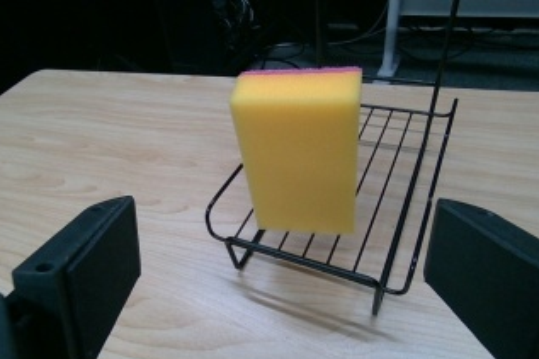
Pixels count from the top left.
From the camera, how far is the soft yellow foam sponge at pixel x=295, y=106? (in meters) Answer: Approximately 0.192 m.
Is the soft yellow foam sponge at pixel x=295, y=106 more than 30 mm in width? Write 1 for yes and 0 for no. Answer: 1
